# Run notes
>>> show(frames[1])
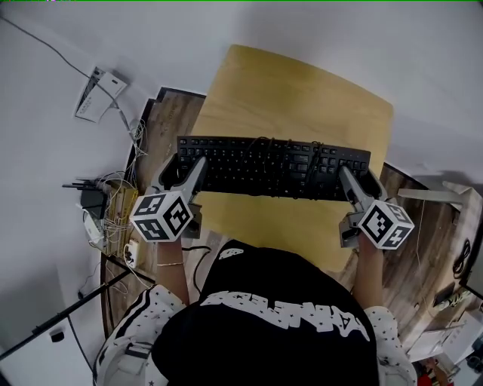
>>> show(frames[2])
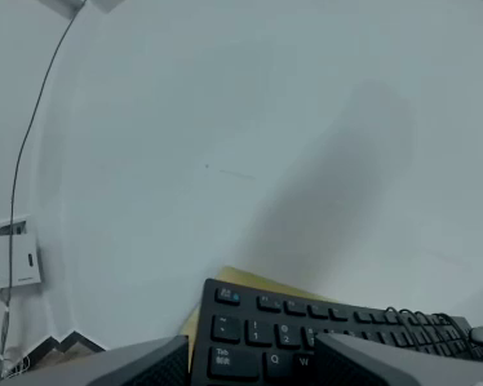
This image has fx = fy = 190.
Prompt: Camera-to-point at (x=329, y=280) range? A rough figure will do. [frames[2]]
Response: 43 cm.

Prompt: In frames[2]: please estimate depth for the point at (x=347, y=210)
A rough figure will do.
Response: 42 cm.

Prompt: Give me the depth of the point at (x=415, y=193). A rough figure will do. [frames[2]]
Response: 39 cm.

